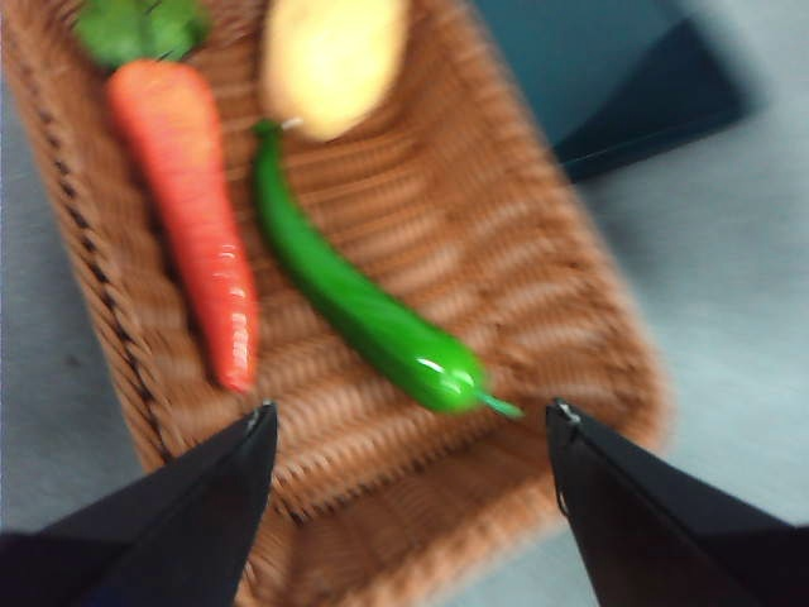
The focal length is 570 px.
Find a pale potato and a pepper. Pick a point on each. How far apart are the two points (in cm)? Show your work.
Pale potato: at (331, 57), depth ≈ 24.4 cm
Pepper: at (367, 307), depth ≈ 23.9 cm
Gap across the image ≈ 10.7 cm
Depth gap = 24.4 - 23.9 = 0.5 cm
Straight-line distance = √(gap across the image² + depth gap²) = √(10.7² + 0.5²) = 10.7 cm
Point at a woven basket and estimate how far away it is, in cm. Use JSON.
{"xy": [530, 253], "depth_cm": 26.3}
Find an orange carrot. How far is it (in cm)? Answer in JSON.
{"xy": [188, 215], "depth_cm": 23.3}
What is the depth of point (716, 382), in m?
0.321
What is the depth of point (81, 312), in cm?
24.5
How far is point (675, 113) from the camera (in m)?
0.372
